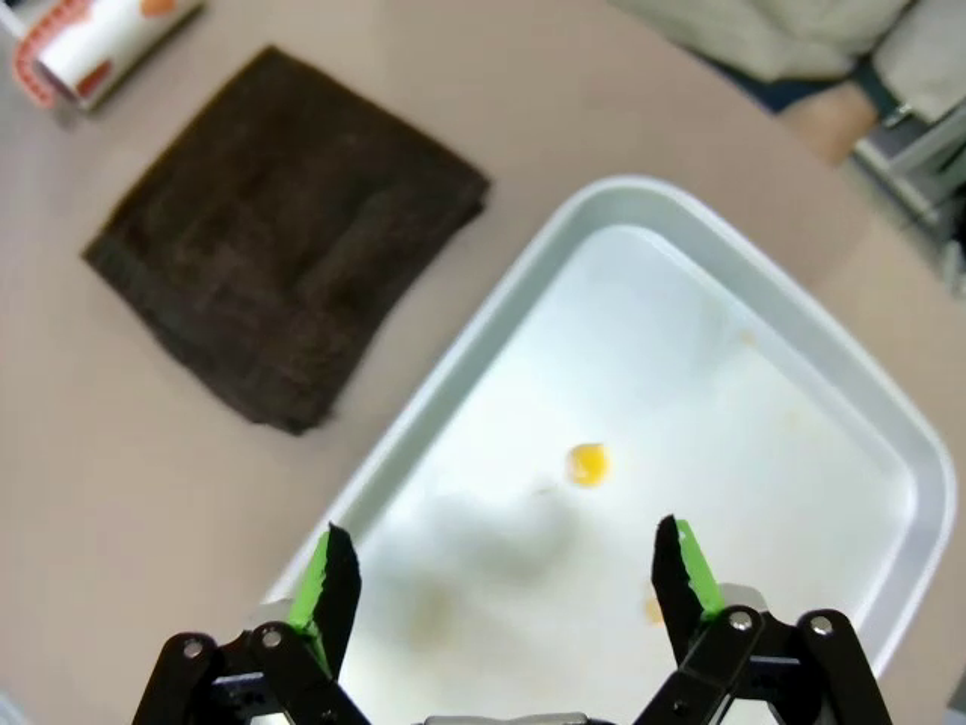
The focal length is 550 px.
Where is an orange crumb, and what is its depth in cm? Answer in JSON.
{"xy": [589, 462], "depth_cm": 25.4}
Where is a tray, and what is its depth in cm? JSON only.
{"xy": [846, 393], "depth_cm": 27.1}
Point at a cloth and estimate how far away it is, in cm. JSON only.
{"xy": [287, 236], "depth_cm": 24.8}
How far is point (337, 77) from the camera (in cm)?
27.8
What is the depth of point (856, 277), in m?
0.291
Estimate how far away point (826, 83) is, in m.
0.331
